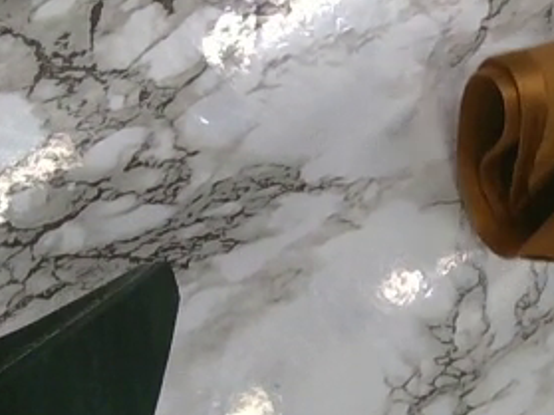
Prompt: What's the camera's distance to pixel (x=10, y=141)?
Response: 249 millimeters

Prompt: What's the camera's distance to pixel (x=366, y=189)?
Response: 275 millimeters

Prompt: What's the camera's distance to pixel (x=215, y=245)?
Response: 263 millimeters

Prompt: What's the camera's distance to pixel (x=40, y=12)?
Response: 251 millimeters

Prompt: What's the camera's distance to pixel (x=382, y=177)?
Response: 276 millimeters

Prompt: What's the camera's distance to pixel (x=400, y=257)?
Response: 278 millimeters

Prompt: Given 600 millimeters, is pixel (x=374, y=132) nearer the camera than that? Answer yes or no.
Response: yes

Prompt: Can you estimate how far pixel (x=400, y=257) is from pixel (x=382, y=177)?
Response: 29 millimeters

